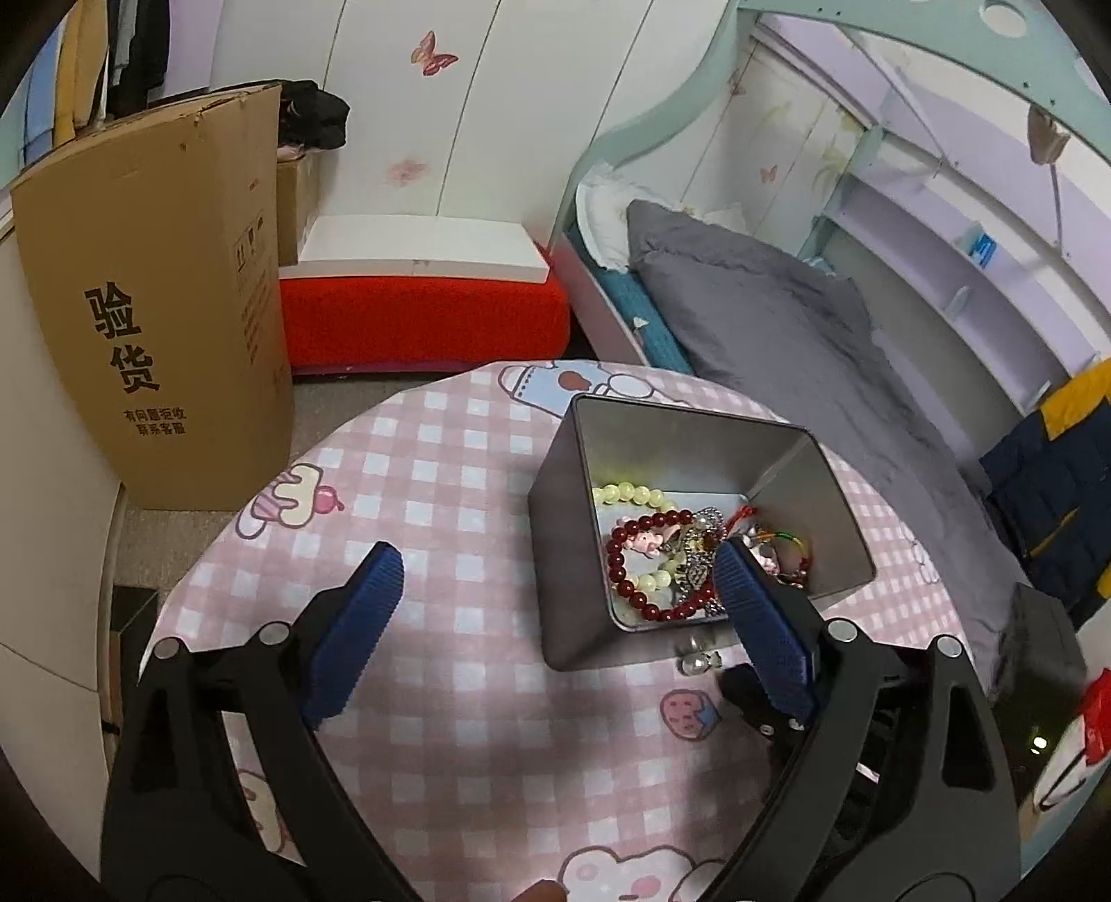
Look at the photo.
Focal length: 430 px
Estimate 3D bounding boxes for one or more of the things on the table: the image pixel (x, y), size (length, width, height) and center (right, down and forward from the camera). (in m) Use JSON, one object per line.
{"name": "gray metal box", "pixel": [783, 471], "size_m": [0.152, 0.098, 0.066], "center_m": [0.069, 0.040, 0.184]}

